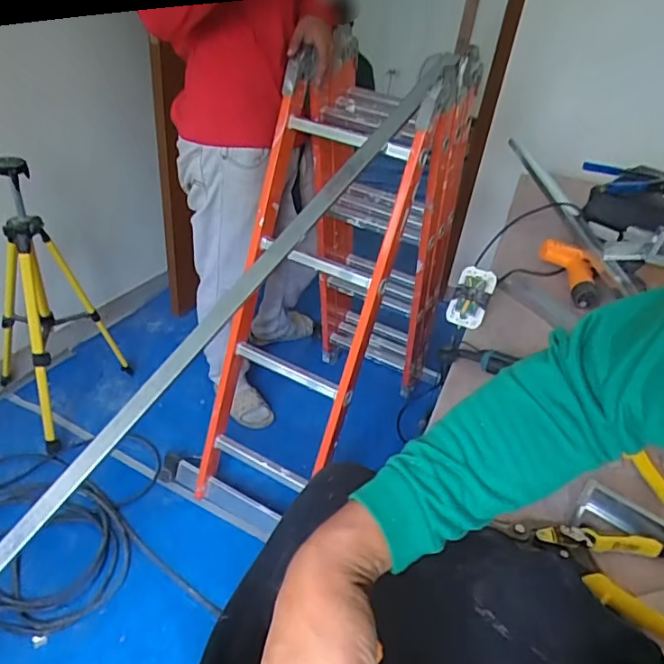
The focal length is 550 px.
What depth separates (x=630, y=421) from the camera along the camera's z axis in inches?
14.01

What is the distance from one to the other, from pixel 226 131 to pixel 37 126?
0.618 metres

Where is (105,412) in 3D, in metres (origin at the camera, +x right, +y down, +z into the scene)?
(-0.688, 0.245, 1.655)

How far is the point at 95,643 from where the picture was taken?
114.5 centimetres

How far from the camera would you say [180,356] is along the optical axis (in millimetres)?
952

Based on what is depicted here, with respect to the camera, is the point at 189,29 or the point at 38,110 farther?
the point at 38,110

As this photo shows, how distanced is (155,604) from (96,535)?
24.1 centimetres

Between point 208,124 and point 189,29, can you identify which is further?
point 208,124

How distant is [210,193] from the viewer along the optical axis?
116.8 cm

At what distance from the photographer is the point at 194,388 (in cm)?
172.3

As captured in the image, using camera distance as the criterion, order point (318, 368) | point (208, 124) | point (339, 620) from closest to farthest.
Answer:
point (339, 620) → point (208, 124) → point (318, 368)

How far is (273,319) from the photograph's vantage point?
1.839 meters

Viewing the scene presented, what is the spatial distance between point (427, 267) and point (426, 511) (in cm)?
102.7

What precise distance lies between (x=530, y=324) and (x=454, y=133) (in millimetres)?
400

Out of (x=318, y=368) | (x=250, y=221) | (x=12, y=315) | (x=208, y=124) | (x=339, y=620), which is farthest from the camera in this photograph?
(x=318, y=368)

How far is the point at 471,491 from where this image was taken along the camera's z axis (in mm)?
373

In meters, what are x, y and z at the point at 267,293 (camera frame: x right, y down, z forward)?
(-0.200, -0.119, 1.689)

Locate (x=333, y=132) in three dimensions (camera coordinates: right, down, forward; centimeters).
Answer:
(0.3, -39.5, 107.9)

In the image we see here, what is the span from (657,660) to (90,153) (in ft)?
5.248

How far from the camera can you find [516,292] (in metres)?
1.104

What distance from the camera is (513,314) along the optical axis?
1042 mm

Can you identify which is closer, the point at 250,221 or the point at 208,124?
the point at 208,124

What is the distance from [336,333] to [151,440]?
2.169 feet
